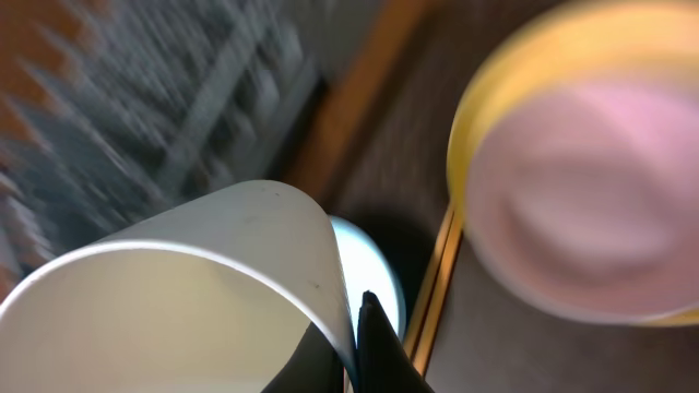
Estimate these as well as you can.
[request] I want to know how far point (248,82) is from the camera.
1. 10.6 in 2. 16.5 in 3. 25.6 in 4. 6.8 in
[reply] 1
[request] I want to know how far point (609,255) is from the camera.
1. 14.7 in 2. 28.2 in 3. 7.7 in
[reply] 3
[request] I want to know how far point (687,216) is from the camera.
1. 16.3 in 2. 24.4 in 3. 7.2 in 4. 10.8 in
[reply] 3
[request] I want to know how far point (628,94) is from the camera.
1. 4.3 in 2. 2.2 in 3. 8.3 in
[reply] 3
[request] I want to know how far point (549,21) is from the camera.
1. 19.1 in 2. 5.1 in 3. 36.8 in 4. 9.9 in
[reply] 4
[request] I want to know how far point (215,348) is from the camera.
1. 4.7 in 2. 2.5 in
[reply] 1
